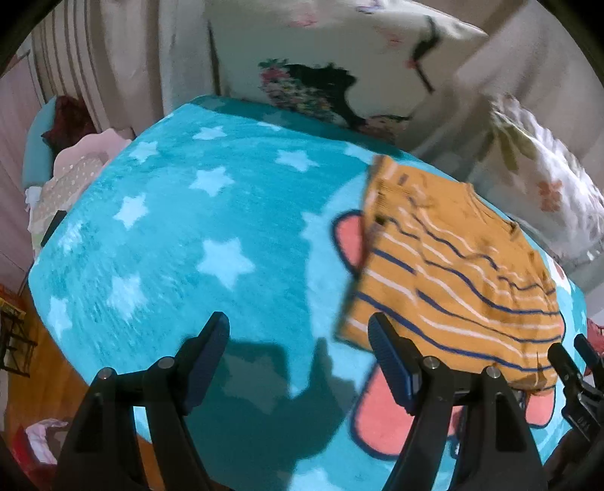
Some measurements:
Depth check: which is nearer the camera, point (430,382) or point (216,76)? point (430,382)
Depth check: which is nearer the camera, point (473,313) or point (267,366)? point (267,366)
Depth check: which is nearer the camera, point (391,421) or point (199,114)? point (391,421)
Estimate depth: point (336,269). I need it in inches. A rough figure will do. approx. 9 inches
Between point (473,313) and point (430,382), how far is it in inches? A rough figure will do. approx. 8 inches
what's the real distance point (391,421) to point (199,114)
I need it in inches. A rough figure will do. approx. 21 inches
